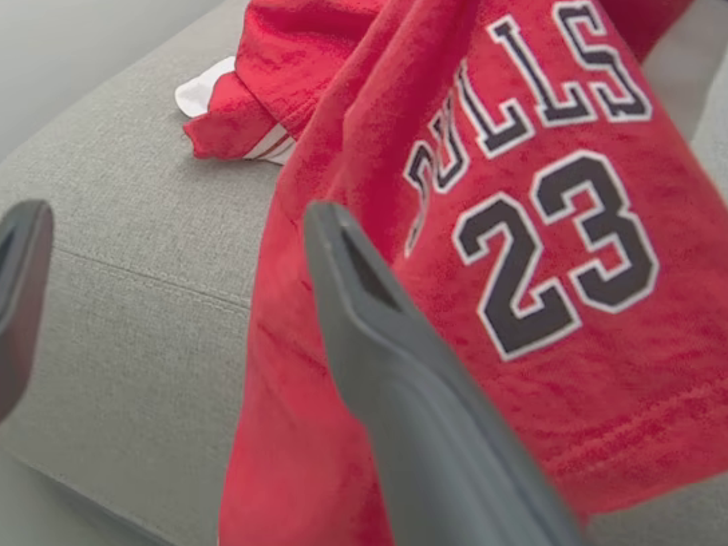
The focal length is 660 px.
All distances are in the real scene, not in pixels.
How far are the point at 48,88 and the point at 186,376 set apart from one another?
62.5 cm

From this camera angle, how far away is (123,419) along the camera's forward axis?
41.4 cm

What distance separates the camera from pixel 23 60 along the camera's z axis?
2.464 ft

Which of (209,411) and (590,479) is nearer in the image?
(590,479)

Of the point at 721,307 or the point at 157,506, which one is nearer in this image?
the point at 721,307

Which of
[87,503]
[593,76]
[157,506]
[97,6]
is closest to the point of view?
[593,76]

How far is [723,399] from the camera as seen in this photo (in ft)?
0.459

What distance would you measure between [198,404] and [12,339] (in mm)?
310

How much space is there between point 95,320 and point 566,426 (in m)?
0.313

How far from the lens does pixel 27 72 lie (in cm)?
76.2

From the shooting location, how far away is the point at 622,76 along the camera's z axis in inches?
5.19

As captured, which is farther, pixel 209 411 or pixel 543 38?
pixel 209 411

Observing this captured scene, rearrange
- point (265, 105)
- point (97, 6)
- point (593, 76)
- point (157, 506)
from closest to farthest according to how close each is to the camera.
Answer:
point (593, 76) → point (265, 105) → point (157, 506) → point (97, 6)

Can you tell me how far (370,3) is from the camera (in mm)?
360

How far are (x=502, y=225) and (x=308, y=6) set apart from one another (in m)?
0.279

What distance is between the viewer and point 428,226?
0.146 meters

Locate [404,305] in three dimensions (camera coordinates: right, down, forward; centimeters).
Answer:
(0.5, 0.4, 8.4)

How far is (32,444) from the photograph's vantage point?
493 millimetres

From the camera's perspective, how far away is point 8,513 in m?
0.613

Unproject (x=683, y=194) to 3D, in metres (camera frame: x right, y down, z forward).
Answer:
(0.057, -0.015, 0.135)

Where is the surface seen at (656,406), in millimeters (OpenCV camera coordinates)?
(54, 24, 143)

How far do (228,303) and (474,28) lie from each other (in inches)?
9.93

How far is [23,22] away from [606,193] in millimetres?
814
